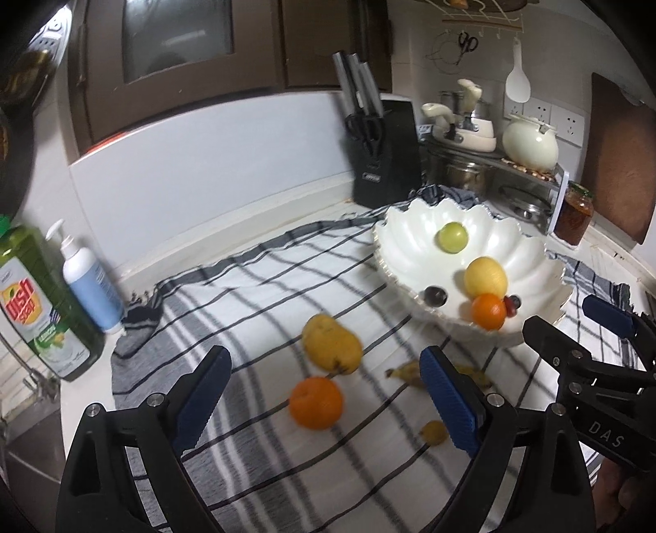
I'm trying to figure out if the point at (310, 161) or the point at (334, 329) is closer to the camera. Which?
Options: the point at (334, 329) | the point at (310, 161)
the point at (334, 329)
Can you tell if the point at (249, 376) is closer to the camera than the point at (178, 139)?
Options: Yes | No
Yes
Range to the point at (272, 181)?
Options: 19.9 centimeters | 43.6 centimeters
43.6 centimeters
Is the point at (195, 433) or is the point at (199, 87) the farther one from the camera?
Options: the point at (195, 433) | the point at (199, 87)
the point at (199, 87)
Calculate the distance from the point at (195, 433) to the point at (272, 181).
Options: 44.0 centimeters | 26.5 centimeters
44.0 centimeters
